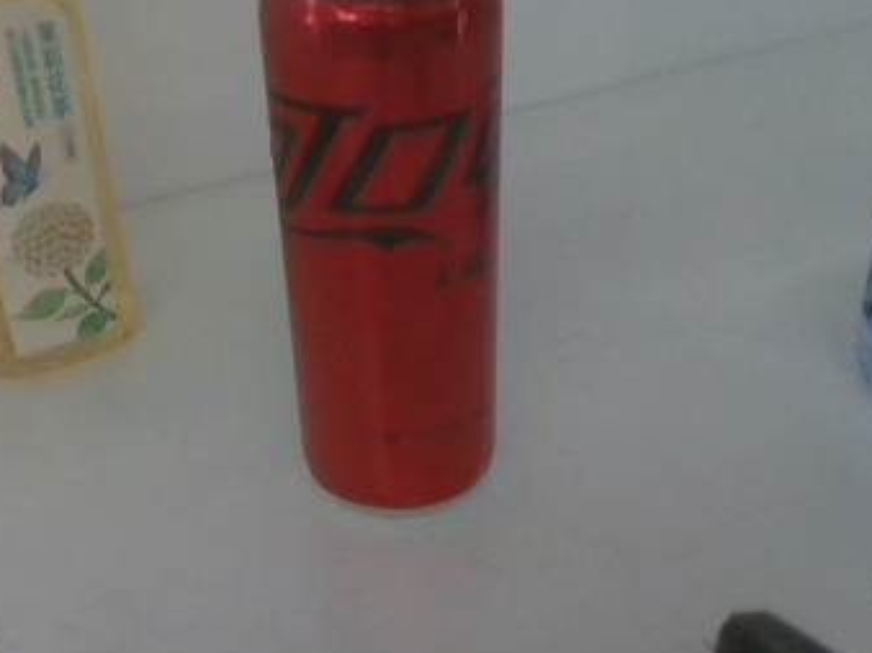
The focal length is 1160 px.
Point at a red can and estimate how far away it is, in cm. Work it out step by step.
Position in the image: (384, 237)
Opposite edges: (281, 230), (497, 230)
Size in pixels = 497 - 281 = 216 px
Actual size ≈ 5.4 cm
Depth = focal length · actual size / size in pixels = 1160 · 5.4 / 216 = 29.0 cm
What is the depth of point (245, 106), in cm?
54.7
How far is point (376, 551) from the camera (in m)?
0.327
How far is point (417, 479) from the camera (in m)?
0.323
